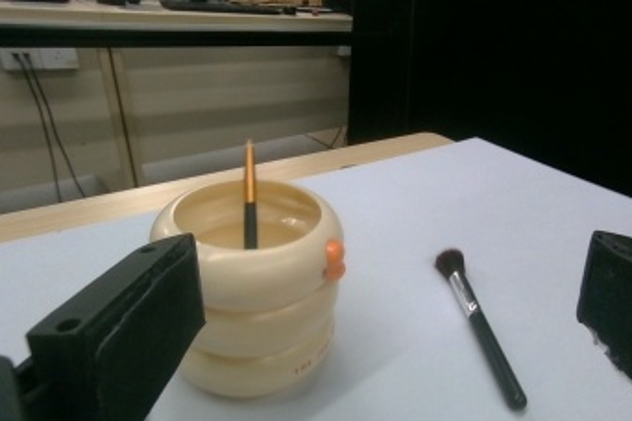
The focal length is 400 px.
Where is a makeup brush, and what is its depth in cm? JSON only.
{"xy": [448, 263], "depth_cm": 34.2}
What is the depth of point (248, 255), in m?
0.185
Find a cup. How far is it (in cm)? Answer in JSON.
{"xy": [261, 346], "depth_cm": 20.6}
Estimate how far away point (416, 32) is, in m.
1.444
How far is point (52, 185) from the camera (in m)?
1.264
